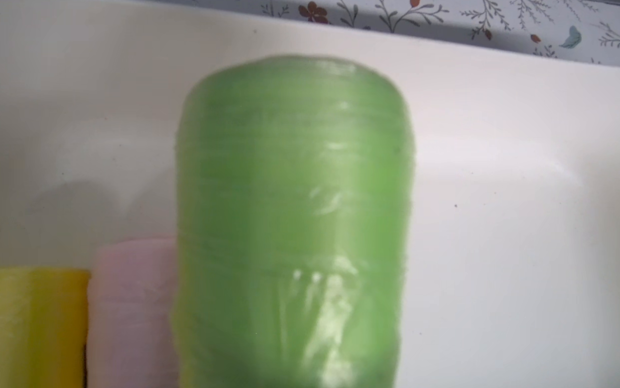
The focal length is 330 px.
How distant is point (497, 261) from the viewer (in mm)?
211

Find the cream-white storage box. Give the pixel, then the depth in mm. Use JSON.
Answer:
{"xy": [527, 223], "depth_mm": 226}

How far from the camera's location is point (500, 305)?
0.672 ft

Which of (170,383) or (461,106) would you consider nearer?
(170,383)

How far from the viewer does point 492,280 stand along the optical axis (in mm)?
207

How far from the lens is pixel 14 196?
13.5 cm

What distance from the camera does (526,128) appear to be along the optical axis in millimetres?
214

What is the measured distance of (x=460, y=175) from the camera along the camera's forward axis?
0.718 feet

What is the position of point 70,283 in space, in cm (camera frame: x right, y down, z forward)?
(-8.8, 3.0, 11.3)

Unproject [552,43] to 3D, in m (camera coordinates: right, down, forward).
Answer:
(0.185, -0.108, 0.284)

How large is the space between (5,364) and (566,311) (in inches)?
11.13

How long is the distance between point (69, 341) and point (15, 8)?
10.2 cm

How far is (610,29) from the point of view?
311mm

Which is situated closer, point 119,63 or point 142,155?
point 119,63

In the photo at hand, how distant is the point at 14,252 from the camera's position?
0.13 meters

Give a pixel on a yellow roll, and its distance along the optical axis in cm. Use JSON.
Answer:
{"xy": [9, 380], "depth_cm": 9.4}

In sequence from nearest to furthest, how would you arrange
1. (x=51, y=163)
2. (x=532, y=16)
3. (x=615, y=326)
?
(x=51, y=163)
(x=615, y=326)
(x=532, y=16)

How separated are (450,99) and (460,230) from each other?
0.07 metres

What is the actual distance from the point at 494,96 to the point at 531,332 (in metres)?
0.13

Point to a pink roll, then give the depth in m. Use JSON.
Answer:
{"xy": [134, 353], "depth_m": 0.103}
